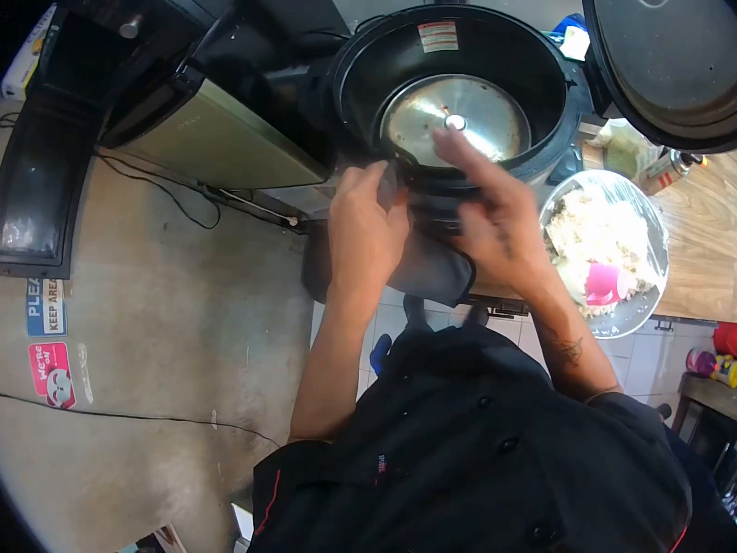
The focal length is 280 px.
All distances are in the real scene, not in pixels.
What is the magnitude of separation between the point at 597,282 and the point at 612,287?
33 millimetres

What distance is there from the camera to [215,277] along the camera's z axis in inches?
38.30

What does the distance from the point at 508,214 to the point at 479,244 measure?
4.1 cm

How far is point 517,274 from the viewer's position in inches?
9.55

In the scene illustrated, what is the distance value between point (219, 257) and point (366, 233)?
2.983ft

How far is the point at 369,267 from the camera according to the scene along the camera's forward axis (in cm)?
28.4

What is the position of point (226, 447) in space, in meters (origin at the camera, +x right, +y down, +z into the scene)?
(-0.654, 0.757, 0.989)

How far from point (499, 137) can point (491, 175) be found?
1.035ft

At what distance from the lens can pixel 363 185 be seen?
0.289 m

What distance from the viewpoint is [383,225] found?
284 millimetres

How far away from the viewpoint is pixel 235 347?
42.28 inches

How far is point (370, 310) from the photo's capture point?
0.298m

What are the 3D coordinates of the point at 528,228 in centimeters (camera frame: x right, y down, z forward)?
(14.5, -4.5, 22.7)

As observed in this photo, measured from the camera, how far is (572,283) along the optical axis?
1.392 feet

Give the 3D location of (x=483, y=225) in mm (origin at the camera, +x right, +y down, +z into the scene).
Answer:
(104, -47, 242)

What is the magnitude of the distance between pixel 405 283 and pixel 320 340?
0.349 meters

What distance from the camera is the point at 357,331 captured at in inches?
11.92
